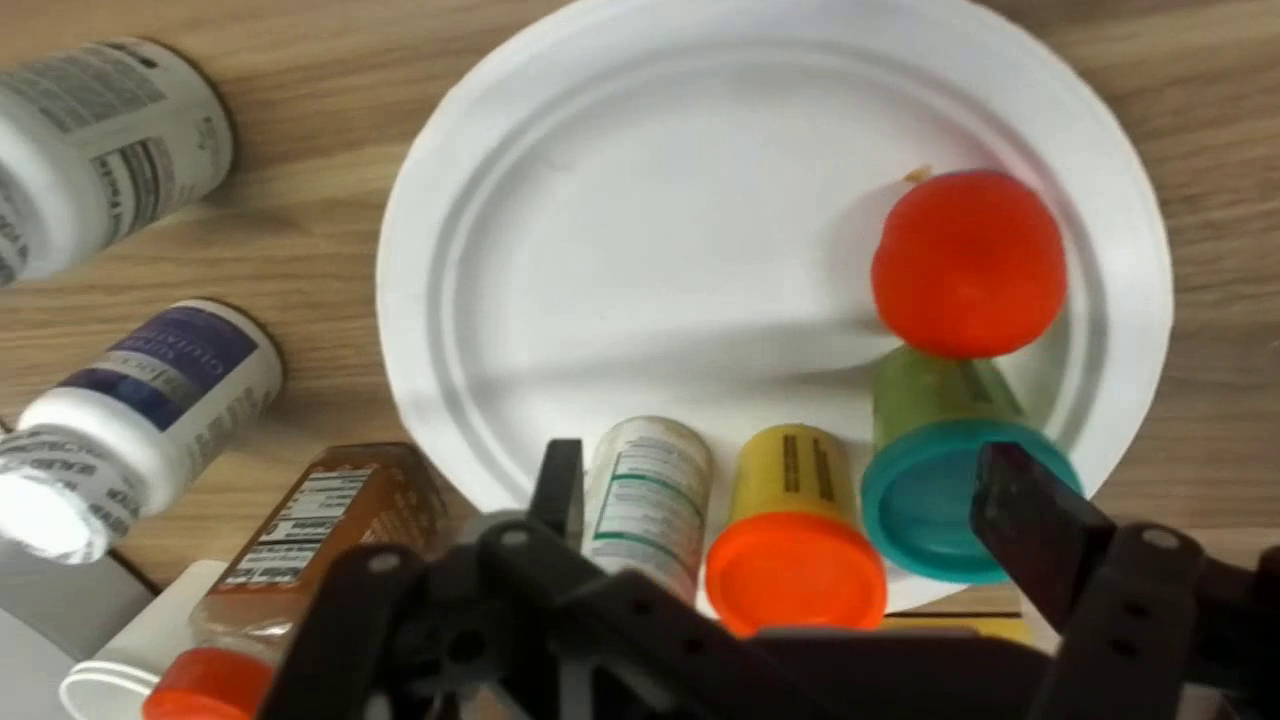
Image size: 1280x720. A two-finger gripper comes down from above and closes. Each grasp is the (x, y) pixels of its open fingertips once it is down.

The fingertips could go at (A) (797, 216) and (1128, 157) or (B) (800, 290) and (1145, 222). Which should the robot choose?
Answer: B

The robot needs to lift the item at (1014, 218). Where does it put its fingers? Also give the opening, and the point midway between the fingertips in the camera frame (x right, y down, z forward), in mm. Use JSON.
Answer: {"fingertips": [[809, 320], [1142, 216]], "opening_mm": 76, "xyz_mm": [77, -22, 177]}

